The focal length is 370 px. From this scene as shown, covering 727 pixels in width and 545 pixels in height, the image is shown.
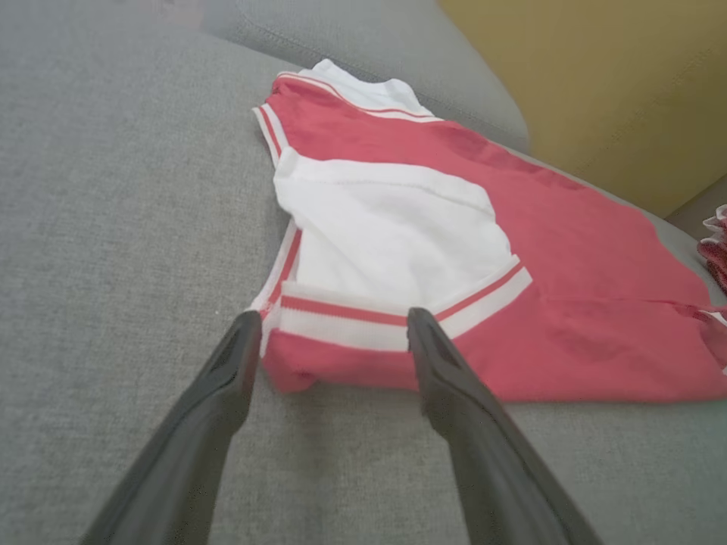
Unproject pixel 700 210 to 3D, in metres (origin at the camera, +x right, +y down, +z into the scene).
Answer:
(0.649, -0.121, 0.746)

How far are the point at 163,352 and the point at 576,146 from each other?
2.425 feet

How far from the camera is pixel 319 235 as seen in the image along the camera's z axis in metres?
0.169

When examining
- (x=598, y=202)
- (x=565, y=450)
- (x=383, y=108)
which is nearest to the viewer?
(x=565, y=450)

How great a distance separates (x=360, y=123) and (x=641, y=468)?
270 mm

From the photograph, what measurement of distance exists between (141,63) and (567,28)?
79.1cm

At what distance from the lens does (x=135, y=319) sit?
125mm

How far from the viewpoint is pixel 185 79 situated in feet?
0.757

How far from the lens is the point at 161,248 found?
0.477ft

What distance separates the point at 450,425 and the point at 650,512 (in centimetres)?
18.9

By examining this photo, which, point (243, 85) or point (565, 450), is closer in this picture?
point (565, 450)

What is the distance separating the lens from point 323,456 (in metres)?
0.129

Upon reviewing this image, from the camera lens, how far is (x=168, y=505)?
53 mm

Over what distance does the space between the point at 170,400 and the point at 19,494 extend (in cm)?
4.5

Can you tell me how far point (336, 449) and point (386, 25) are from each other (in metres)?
0.644

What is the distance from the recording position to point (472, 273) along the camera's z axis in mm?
193

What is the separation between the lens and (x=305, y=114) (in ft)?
0.805

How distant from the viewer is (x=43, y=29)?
0.207 metres

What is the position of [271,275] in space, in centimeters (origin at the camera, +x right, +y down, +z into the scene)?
(-4.0, 0.1, 15.9)

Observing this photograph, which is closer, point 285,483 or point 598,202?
point 285,483

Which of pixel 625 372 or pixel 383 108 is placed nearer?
pixel 625 372

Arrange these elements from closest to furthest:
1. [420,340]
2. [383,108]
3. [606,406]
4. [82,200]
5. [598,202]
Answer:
[420,340] → [82,200] → [606,406] → [383,108] → [598,202]

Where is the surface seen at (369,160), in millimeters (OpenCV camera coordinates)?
(3, -70, 237)
